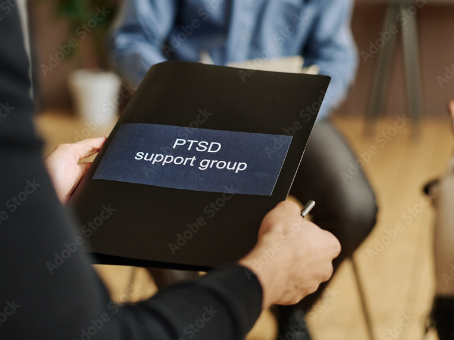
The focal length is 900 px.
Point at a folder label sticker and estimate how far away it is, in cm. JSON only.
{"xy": [195, 159], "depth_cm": 104.0}
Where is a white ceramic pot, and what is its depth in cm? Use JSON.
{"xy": [95, 94], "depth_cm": 364.0}
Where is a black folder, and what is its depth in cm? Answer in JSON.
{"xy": [196, 165], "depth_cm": 103.6}
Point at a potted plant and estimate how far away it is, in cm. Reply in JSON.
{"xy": [86, 43], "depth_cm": 379.1}
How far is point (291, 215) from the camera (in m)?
0.988
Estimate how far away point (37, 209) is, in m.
0.833
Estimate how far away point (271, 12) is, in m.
1.778
